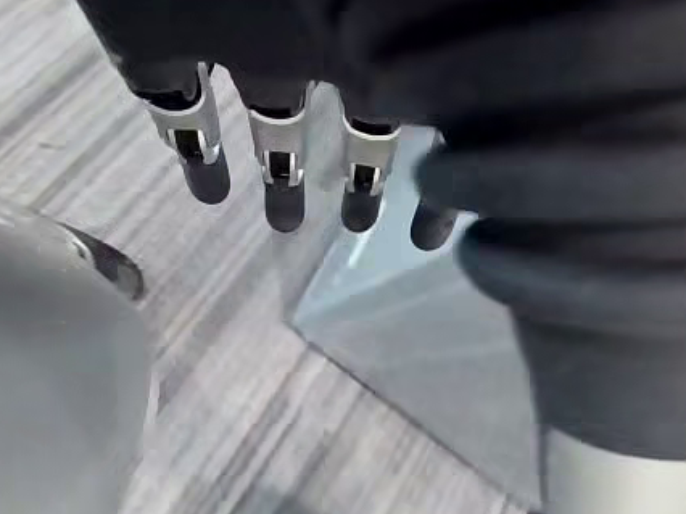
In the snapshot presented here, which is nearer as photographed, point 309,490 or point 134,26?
point 134,26

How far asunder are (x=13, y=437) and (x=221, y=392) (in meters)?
0.439

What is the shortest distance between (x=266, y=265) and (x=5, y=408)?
491 mm

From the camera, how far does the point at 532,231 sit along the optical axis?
0.231 ft

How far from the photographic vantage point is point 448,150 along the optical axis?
2.95 inches

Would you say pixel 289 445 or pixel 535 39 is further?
pixel 289 445

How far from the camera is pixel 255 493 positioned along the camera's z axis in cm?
56.0

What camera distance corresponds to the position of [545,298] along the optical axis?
2.75 inches

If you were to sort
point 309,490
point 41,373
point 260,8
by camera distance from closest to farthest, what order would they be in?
point 260,8 < point 41,373 < point 309,490

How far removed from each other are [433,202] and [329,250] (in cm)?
60.0

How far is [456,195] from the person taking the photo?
0.075 m

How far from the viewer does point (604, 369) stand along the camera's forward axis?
0.266 feet

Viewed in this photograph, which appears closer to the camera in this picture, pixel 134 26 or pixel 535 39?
pixel 535 39

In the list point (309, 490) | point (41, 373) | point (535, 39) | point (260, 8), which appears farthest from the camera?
point (309, 490)

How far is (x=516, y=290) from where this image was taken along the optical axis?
73mm

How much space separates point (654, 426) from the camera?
7.1cm

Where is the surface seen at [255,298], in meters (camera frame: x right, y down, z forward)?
(-0.110, 0.054, 0.628)

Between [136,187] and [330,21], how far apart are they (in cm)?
59.8

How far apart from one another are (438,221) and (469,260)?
10.8 centimetres

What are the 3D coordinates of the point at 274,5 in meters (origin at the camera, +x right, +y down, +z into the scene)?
(-0.009, -0.034, 0.073)

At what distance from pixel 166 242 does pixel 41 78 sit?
0.759ft

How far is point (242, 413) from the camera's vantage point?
0.582 metres

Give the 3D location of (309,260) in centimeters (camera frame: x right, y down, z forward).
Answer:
(-4.4, 0.6, 66.8)
